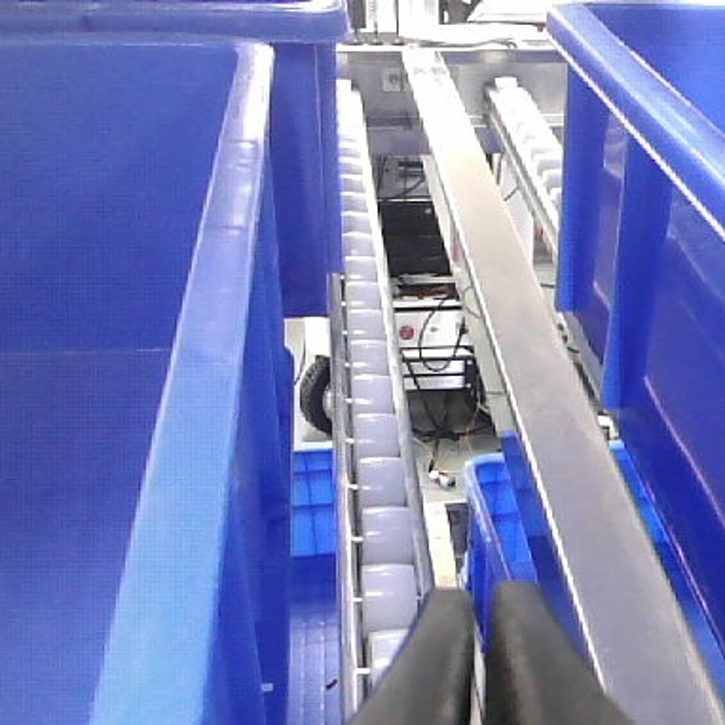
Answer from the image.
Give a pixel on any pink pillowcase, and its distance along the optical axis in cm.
not in frame
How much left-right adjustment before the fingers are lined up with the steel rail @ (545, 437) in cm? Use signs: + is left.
-2.8
